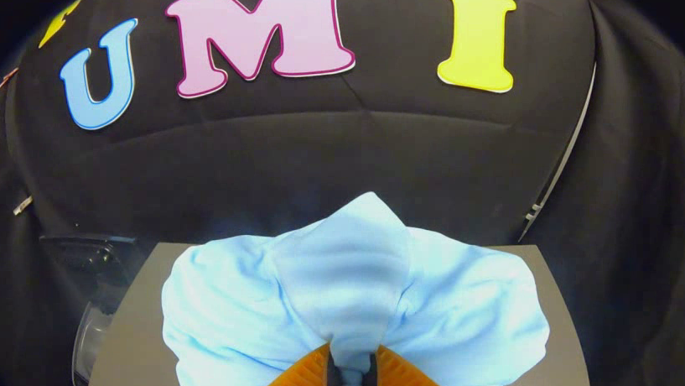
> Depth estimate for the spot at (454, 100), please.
0.464 m
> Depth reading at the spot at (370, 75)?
0.449 m
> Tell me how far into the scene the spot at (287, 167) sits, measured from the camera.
0.568 m
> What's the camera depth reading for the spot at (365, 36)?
0.405 m
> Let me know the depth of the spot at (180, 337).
0.130 m
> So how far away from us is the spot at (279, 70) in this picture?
0.448 m
